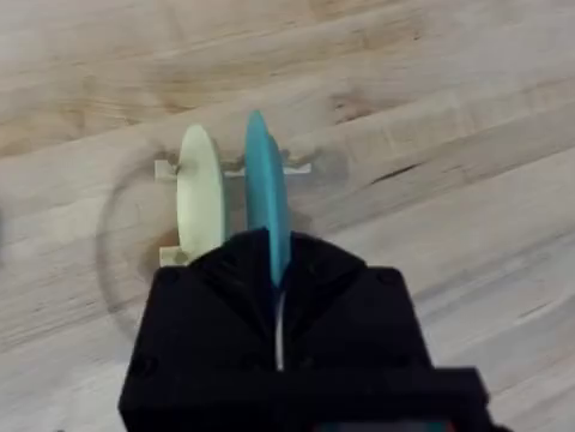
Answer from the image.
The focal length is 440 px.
Question: The pale yellow plate near (199, 191) — depth?
Answer: 0.277 metres from the camera.

Question: The cream dish rack near (169, 172) — depth?
Answer: 0.336 metres from the camera.

Question: The spot at (462, 120) — depth?
Answer: 0.423 metres from the camera.

Question: The spot at (137, 125) — depth?
Answer: 0.344 metres from the camera.

